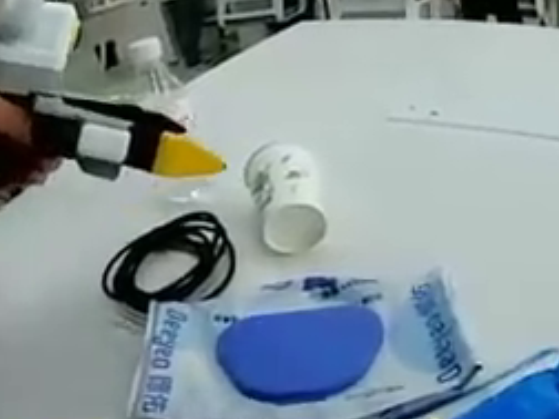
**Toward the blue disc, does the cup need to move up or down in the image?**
down

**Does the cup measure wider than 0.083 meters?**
nope

